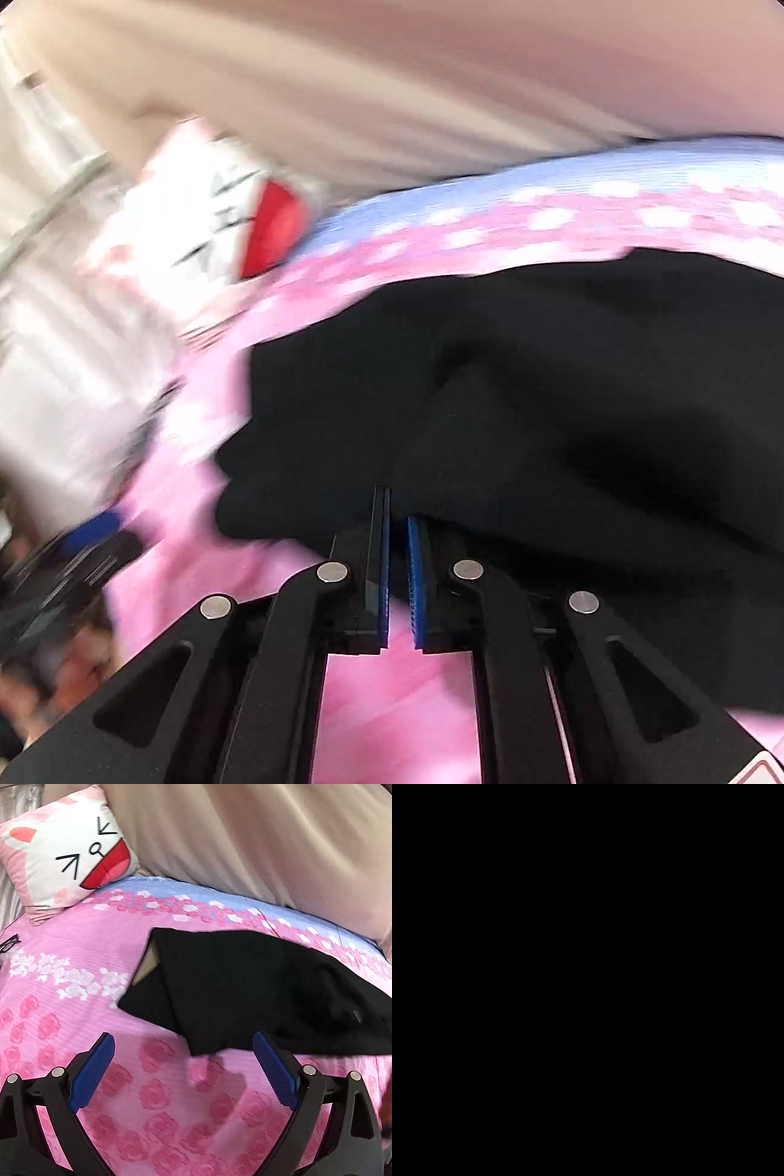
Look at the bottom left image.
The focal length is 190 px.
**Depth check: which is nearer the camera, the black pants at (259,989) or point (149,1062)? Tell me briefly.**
point (149,1062)

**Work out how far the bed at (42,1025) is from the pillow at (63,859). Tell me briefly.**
Somewhere around 36.9 centimeters.

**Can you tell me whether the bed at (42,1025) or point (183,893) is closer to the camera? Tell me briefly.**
The bed at (42,1025) is nearer the lens.

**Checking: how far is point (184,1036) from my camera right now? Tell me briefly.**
Roughly 19.8 centimeters.

